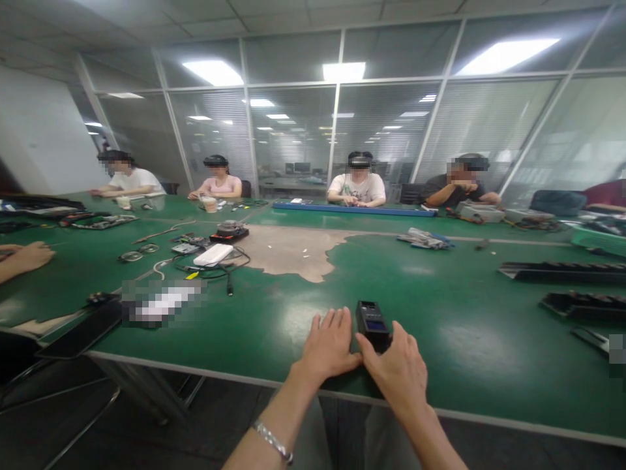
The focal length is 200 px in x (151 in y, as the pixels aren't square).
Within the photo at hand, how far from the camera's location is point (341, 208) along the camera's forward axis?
1470 millimetres

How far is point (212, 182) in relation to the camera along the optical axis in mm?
2350

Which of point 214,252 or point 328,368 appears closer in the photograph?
point 328,368

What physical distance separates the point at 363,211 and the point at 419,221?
0.441 meters

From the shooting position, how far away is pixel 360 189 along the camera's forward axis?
6.358 feet

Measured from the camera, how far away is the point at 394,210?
1.519 metres

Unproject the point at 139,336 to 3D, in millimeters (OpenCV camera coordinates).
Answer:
(-357, 275, 394)

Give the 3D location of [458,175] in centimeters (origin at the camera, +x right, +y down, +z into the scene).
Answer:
(128.0, -69.1, 185.9)

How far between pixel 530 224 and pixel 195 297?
196.1cm

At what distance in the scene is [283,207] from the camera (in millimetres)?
1504

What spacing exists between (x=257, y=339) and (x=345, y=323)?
18.4 centimetres

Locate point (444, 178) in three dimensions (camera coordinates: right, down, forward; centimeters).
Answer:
(116.6, -66.4, 187.6)

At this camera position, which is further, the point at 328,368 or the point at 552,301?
the point at 552,301

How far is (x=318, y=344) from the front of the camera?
36.2 cm

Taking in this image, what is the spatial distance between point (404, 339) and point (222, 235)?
30.71 inches

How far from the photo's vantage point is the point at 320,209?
1.462m

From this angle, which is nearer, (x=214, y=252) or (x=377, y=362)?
(x=377, y=362)

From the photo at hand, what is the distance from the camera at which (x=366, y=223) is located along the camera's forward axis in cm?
163.7

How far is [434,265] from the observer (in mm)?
765

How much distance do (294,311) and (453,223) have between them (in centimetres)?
145.0

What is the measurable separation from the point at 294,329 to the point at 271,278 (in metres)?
0.228
